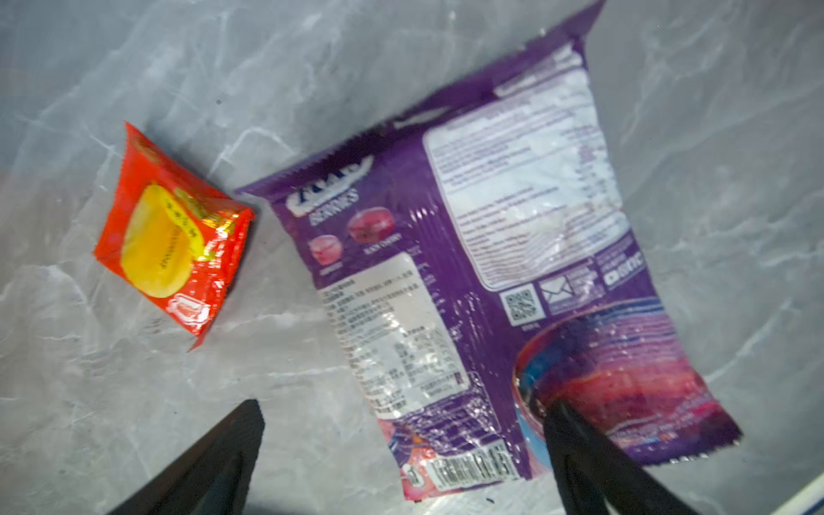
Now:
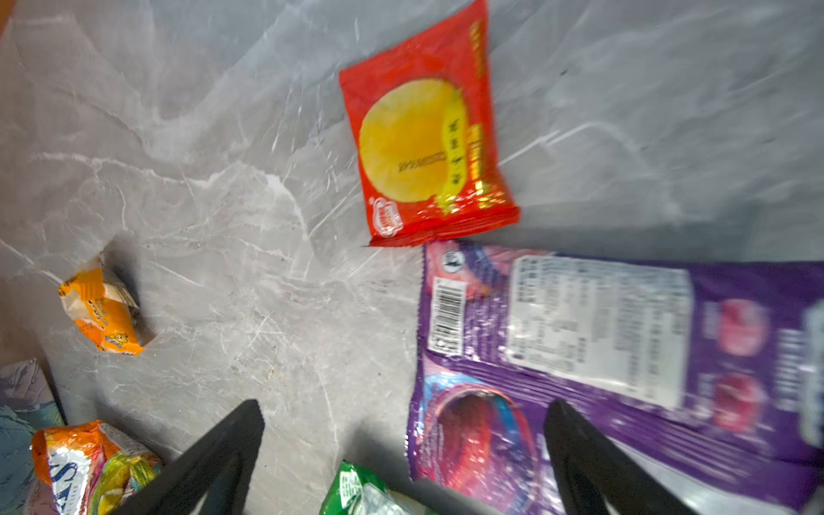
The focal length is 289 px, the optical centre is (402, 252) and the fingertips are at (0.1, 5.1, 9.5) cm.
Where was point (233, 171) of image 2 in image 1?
[21, 276]
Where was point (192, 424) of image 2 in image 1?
out of view
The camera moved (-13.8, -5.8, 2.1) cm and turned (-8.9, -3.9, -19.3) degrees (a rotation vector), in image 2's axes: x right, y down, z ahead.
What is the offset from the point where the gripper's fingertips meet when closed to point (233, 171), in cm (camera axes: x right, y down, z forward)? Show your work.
Match in image 1: (21, 276)
Lens distortion: small
Corrected for the turn = (21, 276) rotated by (8.9, 3.9, 19.3) degrees = (79, 114)
Disparity in x = 79 - 233 = -154 px
Pixels from centre = 79 - 402 = -323 px
Depth = (focal length * move right - pixels from centre * move ahead) / disparity = (289 * (-13.8) - (-323) * 2.1) / (-154) = (-3988.2 - (-678.3)) / (-154) = -3309.9 / (-154) = 21.5 cm
Right of the camera ~ -12.6 cm
Down from the camera ~ -5.6 cm
From the fingertips = (right, down, depth) - fingertips = (-12.6, -5.6, 21.5) - (0.1, 5.1, 9.5) = (-12.7, -10.7, 12.0) cm
Between the fingers? no
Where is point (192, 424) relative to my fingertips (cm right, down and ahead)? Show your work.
Match in image 1: out of view, so can't triangulate
Depth ~ 25.3 cm
Right of the camera ~ -18.5 cm
Down from the camera ~ 14.1 cm
From the fingertips = (right, down, depth) - fingertips = (-18.5, 14.1, 25.3) - (0.1, 5.1, 9.5) = (-18.6, 9.0, 15.8) cm
Between the fingers? no
